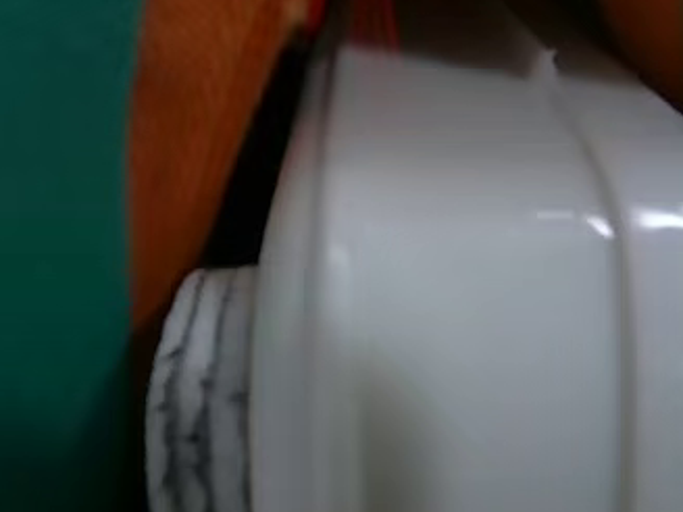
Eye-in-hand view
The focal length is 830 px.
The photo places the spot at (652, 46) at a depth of 66 mm.
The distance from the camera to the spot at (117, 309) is 62 mm.
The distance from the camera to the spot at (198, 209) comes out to 64 mm.
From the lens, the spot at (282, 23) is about 64 mm away.
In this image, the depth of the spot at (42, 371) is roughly 61 mm.
